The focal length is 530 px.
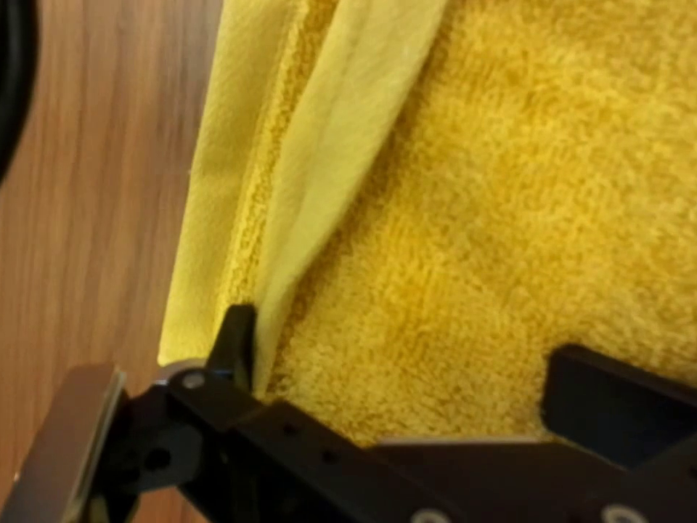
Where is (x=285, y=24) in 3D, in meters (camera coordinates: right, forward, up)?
(-0.016, 0.137, 0.061)

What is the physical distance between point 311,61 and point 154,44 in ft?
0.169

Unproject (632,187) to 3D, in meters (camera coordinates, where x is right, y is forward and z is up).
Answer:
(0.065, 0.128, 0.017)

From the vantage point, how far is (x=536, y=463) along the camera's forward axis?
0.090 meters

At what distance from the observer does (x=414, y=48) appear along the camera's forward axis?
12.7 cm

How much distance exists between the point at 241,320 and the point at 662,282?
0.331ft

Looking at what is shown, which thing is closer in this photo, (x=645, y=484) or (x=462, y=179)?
(x=645, y=484)

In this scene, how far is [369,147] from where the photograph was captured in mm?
131

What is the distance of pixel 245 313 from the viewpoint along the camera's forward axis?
14.3 cm

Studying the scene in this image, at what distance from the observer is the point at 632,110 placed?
126mm

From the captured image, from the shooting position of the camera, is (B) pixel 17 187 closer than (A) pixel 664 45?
No

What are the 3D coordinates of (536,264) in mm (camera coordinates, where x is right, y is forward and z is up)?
(45, 132, -1)

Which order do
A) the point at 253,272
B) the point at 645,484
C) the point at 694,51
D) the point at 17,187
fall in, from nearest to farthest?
the point at 645,484 < the point at 694,51 < the point at 253,272 < the point at 17,187

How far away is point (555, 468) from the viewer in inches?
3.51

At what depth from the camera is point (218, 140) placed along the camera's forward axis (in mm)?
141

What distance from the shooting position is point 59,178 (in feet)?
0.550

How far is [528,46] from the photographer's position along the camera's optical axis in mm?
129

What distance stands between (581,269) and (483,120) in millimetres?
43

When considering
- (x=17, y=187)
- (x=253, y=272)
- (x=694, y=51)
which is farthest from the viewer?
(x=17, y=187)

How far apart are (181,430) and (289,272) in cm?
5.3

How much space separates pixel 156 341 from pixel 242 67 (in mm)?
89

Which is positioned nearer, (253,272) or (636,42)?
(636,42)

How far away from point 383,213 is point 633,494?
0.084 metres
